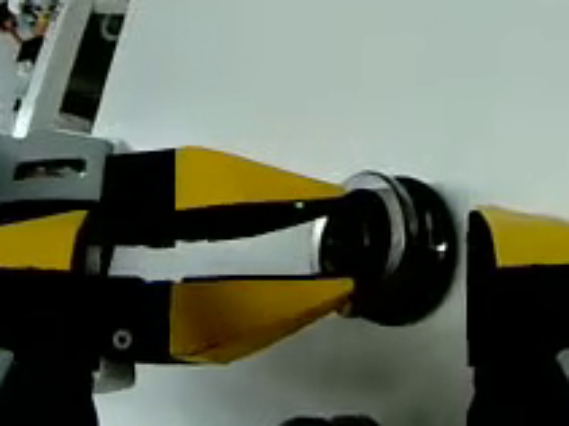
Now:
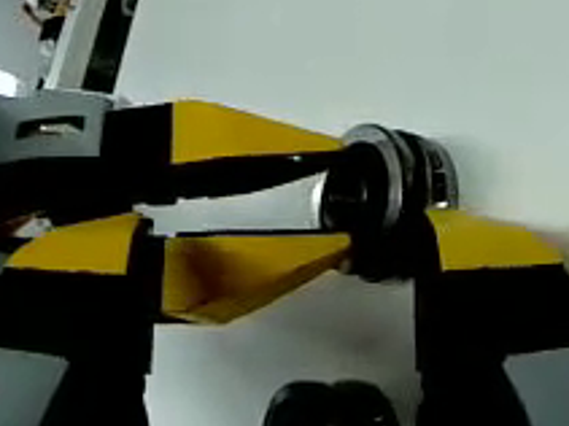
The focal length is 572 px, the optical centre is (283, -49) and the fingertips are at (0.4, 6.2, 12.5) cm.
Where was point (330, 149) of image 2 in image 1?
[331, 196]
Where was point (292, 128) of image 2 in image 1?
[294, 175]
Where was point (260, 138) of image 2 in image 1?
[263, 185]
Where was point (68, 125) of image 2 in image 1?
[68, 168]
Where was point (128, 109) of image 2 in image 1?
[129, 153]
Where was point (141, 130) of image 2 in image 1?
[143, 175]
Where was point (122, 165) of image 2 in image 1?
[124, 209]
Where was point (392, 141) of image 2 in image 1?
[393, 188]
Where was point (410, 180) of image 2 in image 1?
[412, 226]
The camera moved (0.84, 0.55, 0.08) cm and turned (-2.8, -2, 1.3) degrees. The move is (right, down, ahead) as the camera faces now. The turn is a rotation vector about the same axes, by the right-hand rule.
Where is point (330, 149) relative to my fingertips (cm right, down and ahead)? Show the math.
Same point in image 1: (331, 196)
Lens distortion: too large to triangulate
Depth by eye ≈ 14.5 cm
Right of the camera ≈ 1.2 cm
Down from the camera ≈ 5.3 cm
Offset = (right, down, depth) - fingertips = (1.2, 5.3, 14.5) - (0.4, 6.2, 12.5) = (0.8, -0.9, 2.0) cm
If I closed now, would that point be between the fingertips? no
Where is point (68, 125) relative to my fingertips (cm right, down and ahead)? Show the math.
Same point in image 1: (68, 168)
Lens distortion: significant, but it mostly cancels in the depth
Without the rotation = (68, 168) rotated by (2.8, 2, -1.3) degrees = (98, 139)
Parallax in x = 98 - 68 = 30 px
Pixels from centre = 98 - 283 = -185 px
Depth = (focal length × move right - pixels from centre × move ahead) / parallax = (572 × 0.84 - (-185) × 0.08) / 30 = (480.48 - (-14.8)) / 30 = 495.28 / 30 = 16.5 cm
Right of the camera ≈ -6.8 cm
Down from the camera ≈ 5.5 cm
Offset = (right, down, depth) - fingertips = (-6.8, 5.5, 16.5) - (0.4, 6.2, 12.5) = (-7.2, -0.7, 4.0) cm
If I closed now, would that point be between the fingertips? no
